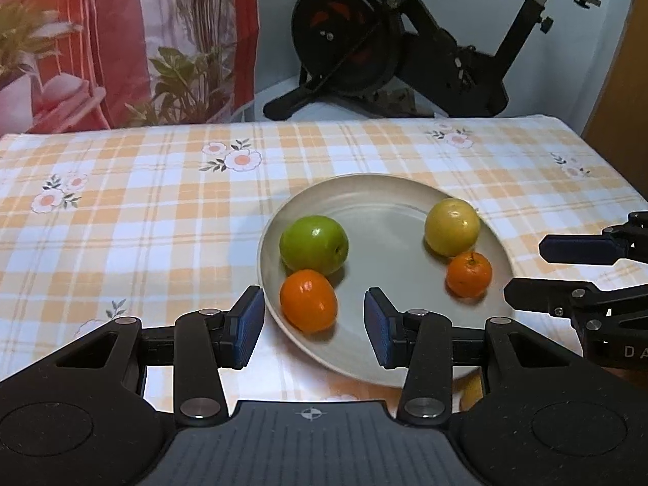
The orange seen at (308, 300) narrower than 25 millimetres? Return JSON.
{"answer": false}
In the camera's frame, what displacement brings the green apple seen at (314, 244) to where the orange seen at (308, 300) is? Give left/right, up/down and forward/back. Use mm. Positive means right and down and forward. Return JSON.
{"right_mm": -3, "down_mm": 33, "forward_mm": -22}
